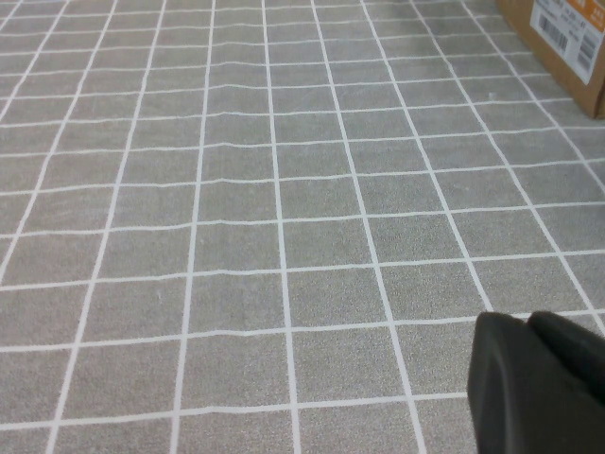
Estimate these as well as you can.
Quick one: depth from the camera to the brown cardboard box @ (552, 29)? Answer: 44.8 centimeters.
